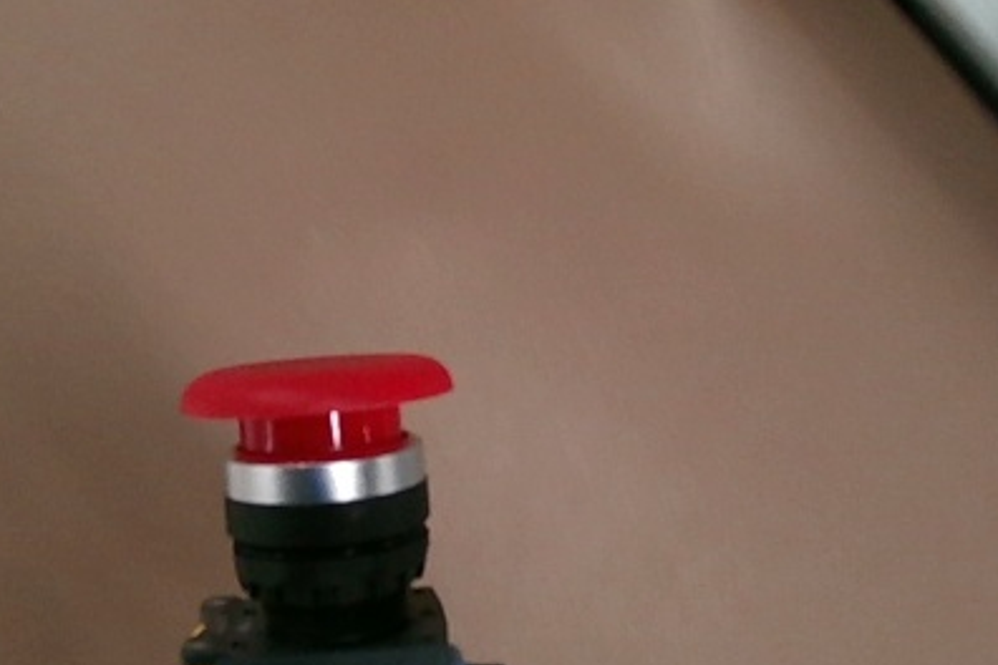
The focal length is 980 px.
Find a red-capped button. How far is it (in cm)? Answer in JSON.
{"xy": [318, 409], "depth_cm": 13.3}
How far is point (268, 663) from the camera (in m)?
0.129
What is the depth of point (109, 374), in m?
0.422
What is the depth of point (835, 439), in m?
0.440
